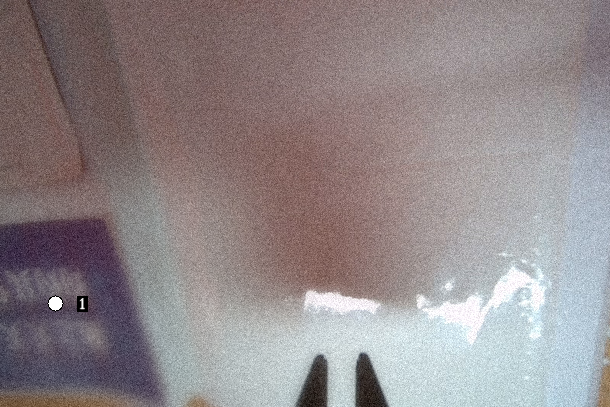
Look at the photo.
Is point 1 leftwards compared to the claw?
Yes
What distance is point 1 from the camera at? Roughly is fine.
~15 centimeters
